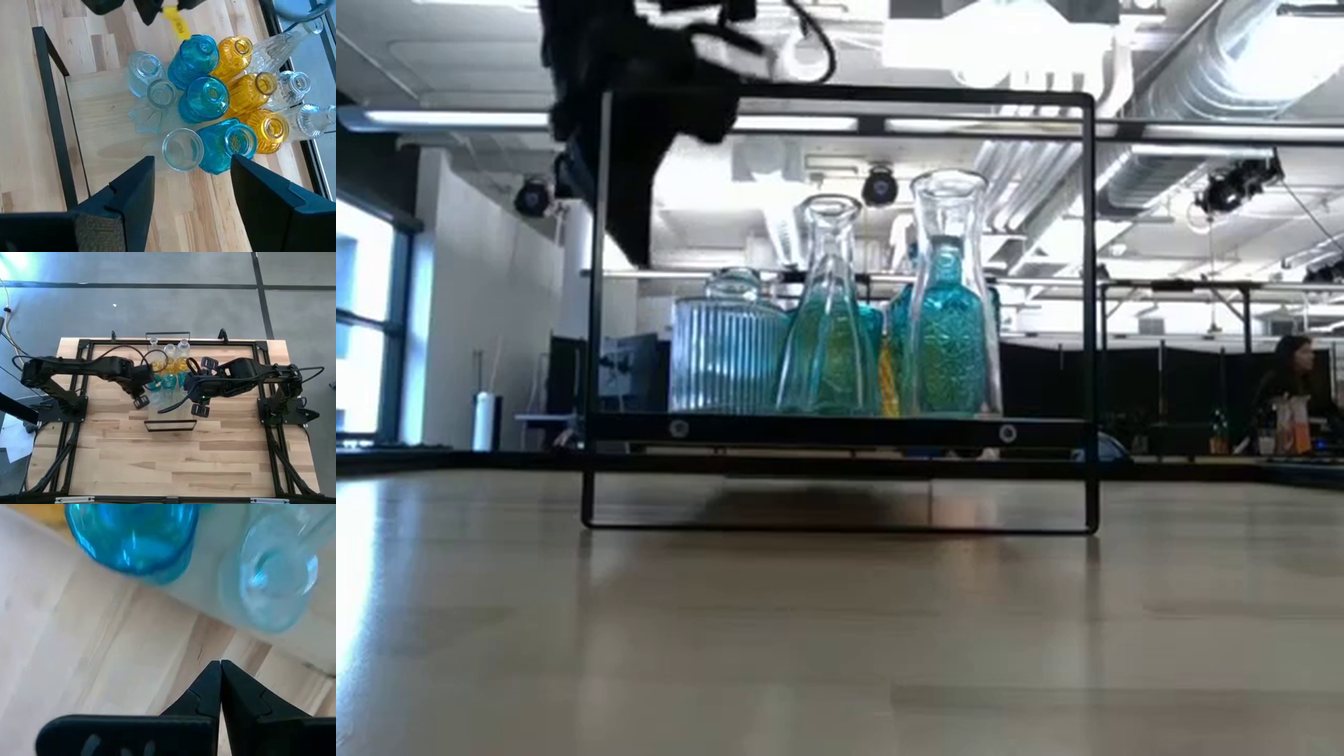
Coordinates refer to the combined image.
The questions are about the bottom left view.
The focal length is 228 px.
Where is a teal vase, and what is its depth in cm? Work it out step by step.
Location: (134, 535)
Edge pixels: (78, 543), (192, 543)
Size in the image = 192 - 78 = 114 px
Real size ≈ 5.3 cm
Depth = focal length × real size / size in the image = 228 × 5.3 / 114 = 10.6 cm
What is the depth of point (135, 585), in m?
0.234
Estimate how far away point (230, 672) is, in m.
0.089
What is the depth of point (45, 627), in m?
0.233
